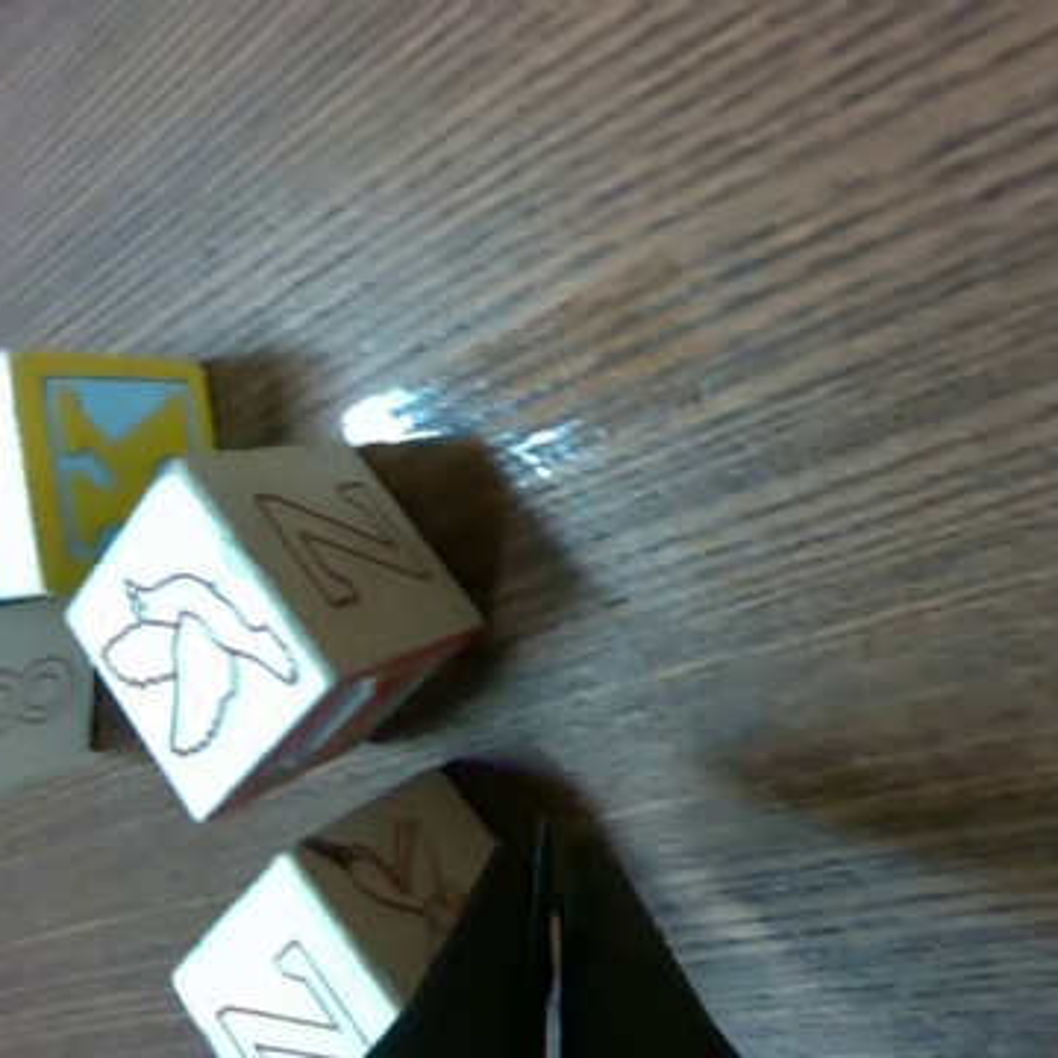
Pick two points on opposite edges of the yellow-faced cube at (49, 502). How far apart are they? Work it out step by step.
Physical span ≈ 2.9 cm
Edges: (40, 352), (55, 596)
Span in the image = √((55 − 40)² + (596 − 352)²) = 244 px
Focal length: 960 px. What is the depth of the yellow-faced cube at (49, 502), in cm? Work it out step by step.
Distance from the camera = focal length × physical span ÷ span in the image = 960 × 2.9 ÷ 244 = 11.4 cm
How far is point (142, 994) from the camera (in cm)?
16.2
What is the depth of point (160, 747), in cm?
10.7
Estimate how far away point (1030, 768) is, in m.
0.093
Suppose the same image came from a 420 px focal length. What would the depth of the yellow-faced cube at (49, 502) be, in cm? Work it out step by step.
Distance from the camera = focal length × physical span ÷ span in the image = 420 × 2.9 ÷ 244 = 5.0 cm
